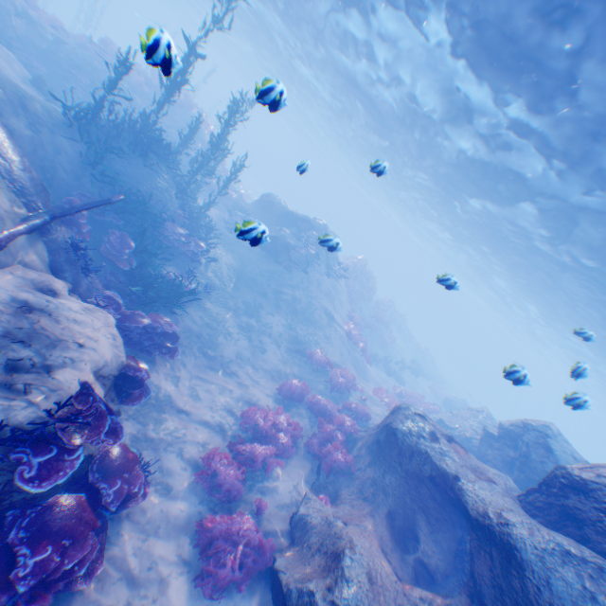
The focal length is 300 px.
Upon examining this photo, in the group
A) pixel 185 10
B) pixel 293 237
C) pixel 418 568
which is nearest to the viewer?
pixel 418 568

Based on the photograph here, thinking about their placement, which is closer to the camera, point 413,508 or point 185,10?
point 413,508

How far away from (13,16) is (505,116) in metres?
23.1

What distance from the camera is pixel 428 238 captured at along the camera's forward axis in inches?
1730

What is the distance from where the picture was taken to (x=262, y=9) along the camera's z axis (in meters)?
22.3

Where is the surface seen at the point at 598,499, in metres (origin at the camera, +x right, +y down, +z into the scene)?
(5.57, 3.70, 5.70)

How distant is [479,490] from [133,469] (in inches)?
291

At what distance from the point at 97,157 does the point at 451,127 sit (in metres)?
16.2

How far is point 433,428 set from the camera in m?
9.32

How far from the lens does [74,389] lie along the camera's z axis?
15.6 feet

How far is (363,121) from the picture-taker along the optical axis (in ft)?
82.8

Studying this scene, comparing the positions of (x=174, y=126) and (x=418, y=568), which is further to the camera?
(x=174, y=126)

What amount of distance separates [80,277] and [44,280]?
5.23 ft

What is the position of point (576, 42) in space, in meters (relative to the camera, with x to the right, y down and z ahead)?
(7.12, -6.80, 7.89)

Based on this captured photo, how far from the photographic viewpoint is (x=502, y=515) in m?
5.87

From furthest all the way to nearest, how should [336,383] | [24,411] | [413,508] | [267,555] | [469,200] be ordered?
[469,200], [336,383], [413,508], [267,555], [24,411]

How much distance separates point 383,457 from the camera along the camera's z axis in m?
9.48

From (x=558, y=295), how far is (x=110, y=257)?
29.2m

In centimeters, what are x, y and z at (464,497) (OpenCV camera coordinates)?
(361, 435, 677)

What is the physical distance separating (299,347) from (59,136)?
12.2m

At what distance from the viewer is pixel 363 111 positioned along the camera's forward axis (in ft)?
76.6

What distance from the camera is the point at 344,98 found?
2433 cm

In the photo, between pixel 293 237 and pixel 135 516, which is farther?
pixel 293 237
